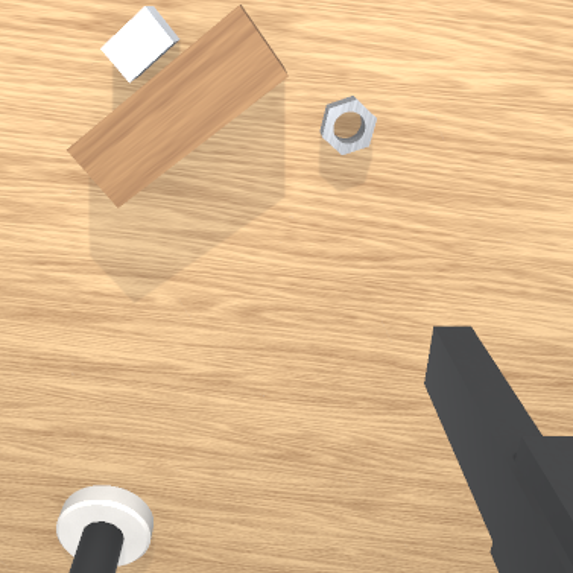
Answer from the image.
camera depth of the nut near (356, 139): 14.9 in
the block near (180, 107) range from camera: 12.8 in
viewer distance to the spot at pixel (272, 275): 17.1 in
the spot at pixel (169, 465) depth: 20.4 in
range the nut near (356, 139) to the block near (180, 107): 4.8 in
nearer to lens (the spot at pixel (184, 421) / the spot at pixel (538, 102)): the spot at pixel (538, 102)
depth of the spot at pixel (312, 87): 14.6 in
